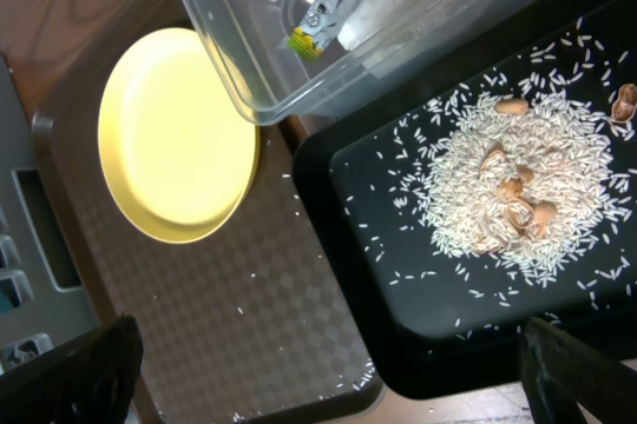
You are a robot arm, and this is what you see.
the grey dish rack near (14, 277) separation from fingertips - 17 inches
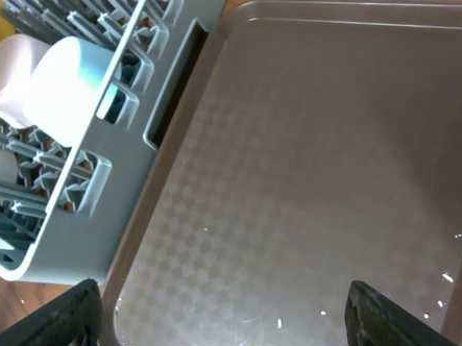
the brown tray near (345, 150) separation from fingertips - 9 inches
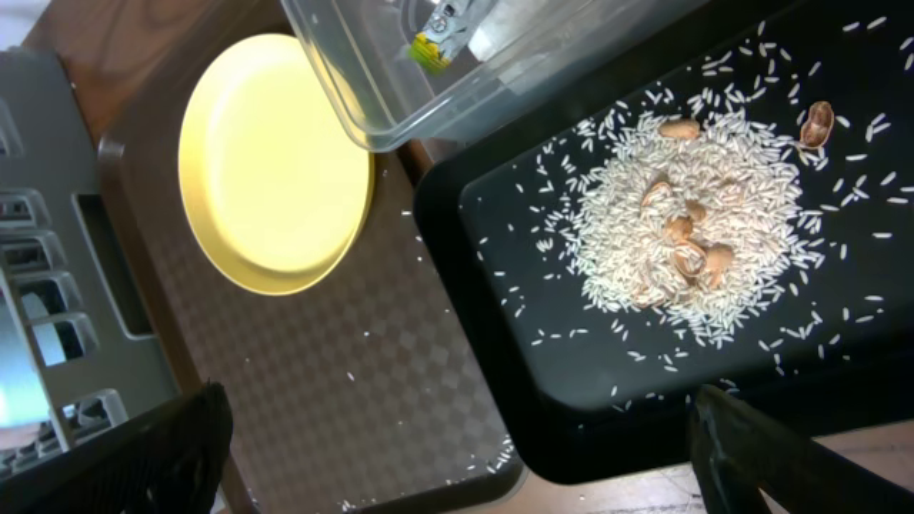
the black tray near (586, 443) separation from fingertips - 8 inches
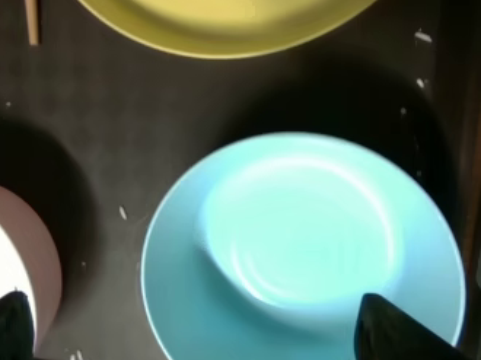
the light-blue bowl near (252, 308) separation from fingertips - 6 inches
